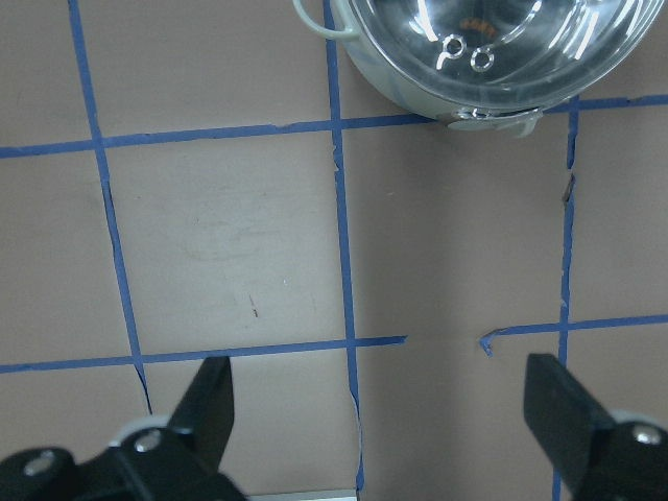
Distance of the surface at [138, 138] from camera < 800mm? yep
How much distance separates the camera from the surface at [317, 242]? (Unit: millimetres) 516mm
I want to know how far the surface at [87, 177] is from the surface at [606, 122]. (Unit: millimetres) 528mm
